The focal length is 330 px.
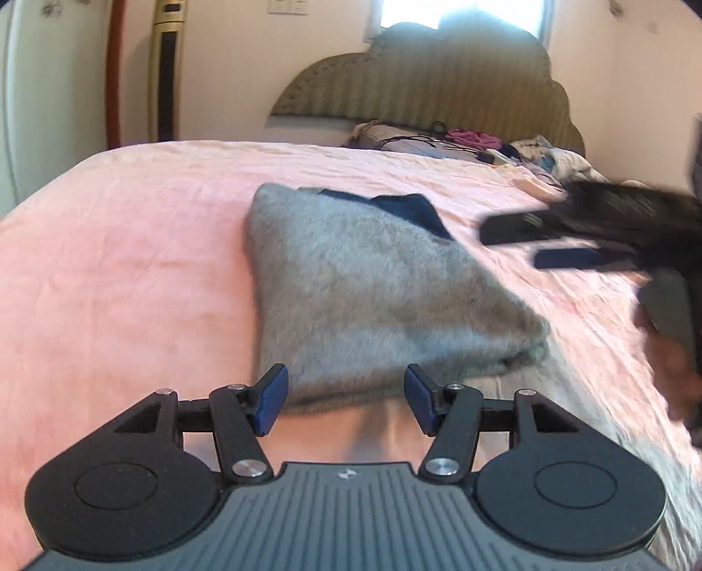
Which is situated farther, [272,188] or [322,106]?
[322,106]

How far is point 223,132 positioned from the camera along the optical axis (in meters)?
1.24

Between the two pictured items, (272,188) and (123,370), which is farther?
(272,188)

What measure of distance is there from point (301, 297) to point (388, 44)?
4.781ft

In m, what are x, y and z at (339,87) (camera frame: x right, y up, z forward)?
(-0.025, 0.884, 1.226)

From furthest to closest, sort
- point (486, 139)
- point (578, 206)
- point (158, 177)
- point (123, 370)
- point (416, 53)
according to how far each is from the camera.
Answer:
point (486, 139) > point (416, 53) > point (158, 177) > point (123, 370) > point (578, 206)

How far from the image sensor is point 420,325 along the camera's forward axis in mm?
215

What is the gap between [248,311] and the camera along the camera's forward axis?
0.23 metres

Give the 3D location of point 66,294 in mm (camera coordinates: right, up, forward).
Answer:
(-233, -2, 202)

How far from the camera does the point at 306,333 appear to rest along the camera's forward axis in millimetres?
185

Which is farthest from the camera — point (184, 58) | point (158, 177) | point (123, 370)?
point (184, 58)

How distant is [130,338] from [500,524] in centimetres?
22.5

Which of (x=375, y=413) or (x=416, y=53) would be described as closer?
(x=375, y=413)

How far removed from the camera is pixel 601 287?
1.115 ft

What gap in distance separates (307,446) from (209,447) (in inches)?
1.98

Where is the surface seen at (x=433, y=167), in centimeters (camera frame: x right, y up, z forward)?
(20.0, 28.3, 69.1)

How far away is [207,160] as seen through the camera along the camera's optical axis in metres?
0.51

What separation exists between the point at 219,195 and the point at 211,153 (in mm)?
230

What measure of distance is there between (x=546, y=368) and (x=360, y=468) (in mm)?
222

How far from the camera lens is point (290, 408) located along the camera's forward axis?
0.17m

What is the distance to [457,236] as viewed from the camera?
1.272ft

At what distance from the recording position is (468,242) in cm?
38.0

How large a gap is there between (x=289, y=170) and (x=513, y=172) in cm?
60.0
